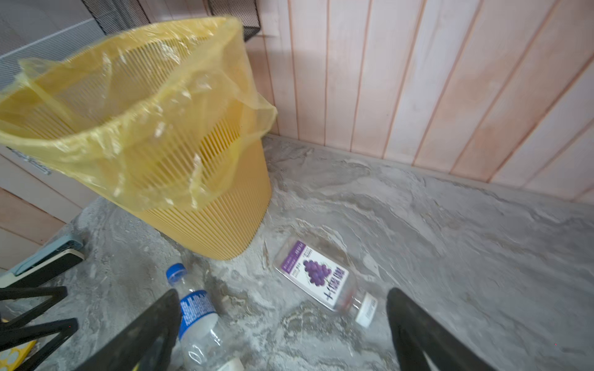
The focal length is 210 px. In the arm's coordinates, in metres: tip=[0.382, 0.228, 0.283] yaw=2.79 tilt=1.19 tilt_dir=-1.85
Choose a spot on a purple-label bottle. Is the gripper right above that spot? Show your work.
Purple-label bottle: pixel (316, 277)
Going straight down, the gripper lands at: (313, 349)
Offset right in the picture ≈ 0.014 m
Offset up in the picture ≈ 0.079 m
Picture right, in the arm's axes = (cos(yaw), sin(yaw)) = (cos(2.79), sin(2.79)) = (-0.939, 0.344)
Picture up, in the arm's axes = (-sin(yaw), cos(yaw)) = (-0.344, -0.939)
Move = offset right × picture right + offset up × picture up = 0.014 × (-0.939, 0.344) + 0.079 × (-0.344, -0.939) = (-0.040, -0.069) m
Target = tip + move = (0.382, 0.228) + (-0.040, -0.069) = (0.342, 0.159) m
Length of the move = √((-0.040)² + (-0.069)²) = 0.080 m
Lined up (within 0.02 m)? 0.080 ≥ 0.02, so no
